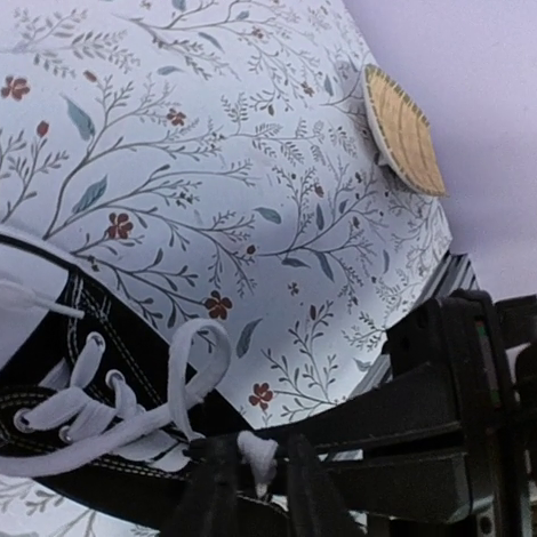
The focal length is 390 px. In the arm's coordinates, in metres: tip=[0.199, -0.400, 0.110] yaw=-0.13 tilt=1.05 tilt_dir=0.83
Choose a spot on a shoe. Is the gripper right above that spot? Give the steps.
Shoe: at (39, 377)
Where the gripper would land: (261, 454)
Gap right in the image ≈ -0.043 m
Gap up in the image ≈ 0.017 m
Image right, in the arm's axes = (cos(yaw), sin(yaw)) = (cos(-0.13), sin(-0.13)) = (0.992, -0.130)
Image up, in the arm's axes = (-sin(yaw), cos(yaw)) = (0.130, 0.992)
Move = gap right · image right + gap up · image up = -0.043 · (0.992, -0.130) + 0.017 · (0.130, 0.992) = (-0.040, 0.022) m
Goal = tip + move = (0.199, -0.400) + (-0.040, 0.022) = (0.159, -0.378) m
Distance to move = √((-0.040)² + 0.022²) = 0.046 m
Lined up (within 0.02 m)? 0.046 ≥ 0.02, so no
